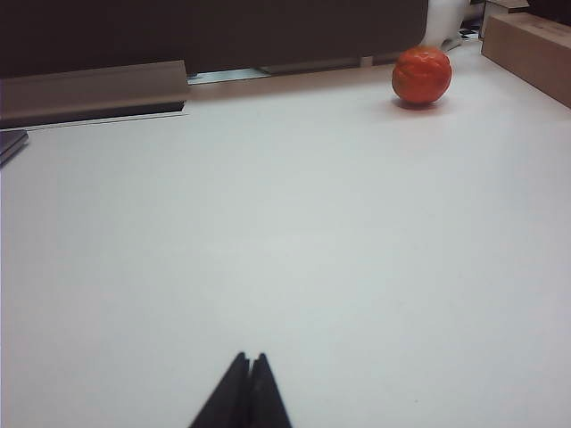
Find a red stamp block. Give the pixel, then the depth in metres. I can't see the red stamp block here.
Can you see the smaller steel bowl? no
Check whether the camera can see a cardboard box. yes
